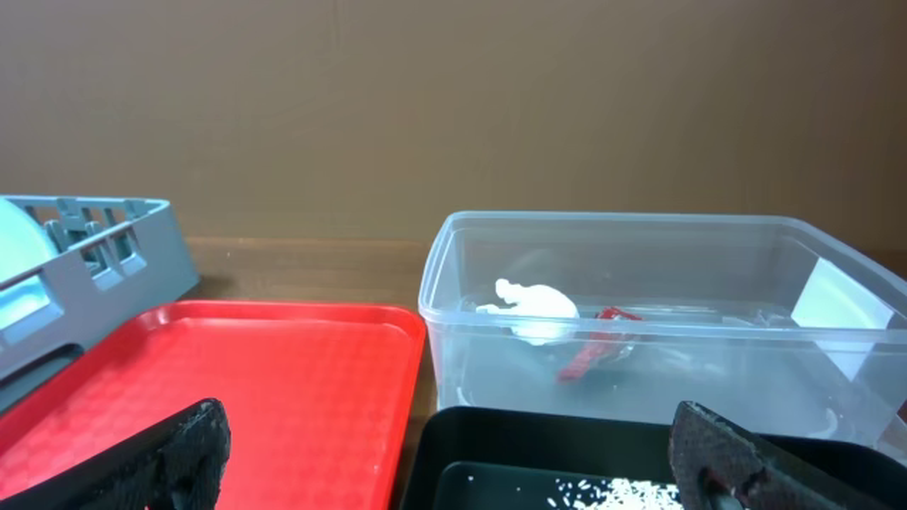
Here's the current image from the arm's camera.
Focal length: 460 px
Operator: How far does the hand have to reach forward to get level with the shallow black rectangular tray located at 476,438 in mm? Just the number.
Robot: 150
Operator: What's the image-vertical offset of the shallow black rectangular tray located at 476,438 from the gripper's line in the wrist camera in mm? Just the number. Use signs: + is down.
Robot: +162
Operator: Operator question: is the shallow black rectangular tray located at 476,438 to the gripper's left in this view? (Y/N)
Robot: N
